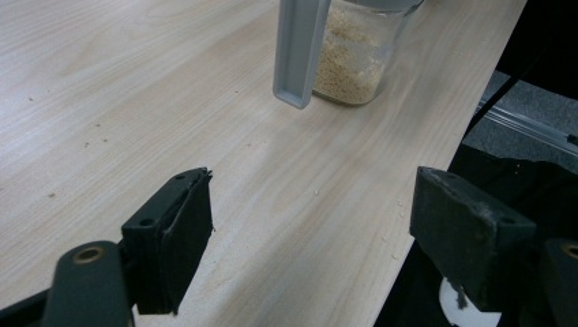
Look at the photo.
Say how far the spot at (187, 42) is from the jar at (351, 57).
Approximately 13.5cm

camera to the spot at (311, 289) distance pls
Approximately 13.4cm

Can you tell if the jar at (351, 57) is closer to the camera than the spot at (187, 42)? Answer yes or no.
Yes

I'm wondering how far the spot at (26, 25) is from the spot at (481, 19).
Approximately 40.0cm

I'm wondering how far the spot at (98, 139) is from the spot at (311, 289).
Approximately 14.6cm

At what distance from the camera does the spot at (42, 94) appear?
Approximately 18.9cm

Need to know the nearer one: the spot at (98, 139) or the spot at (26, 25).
The spot at (98, 139)

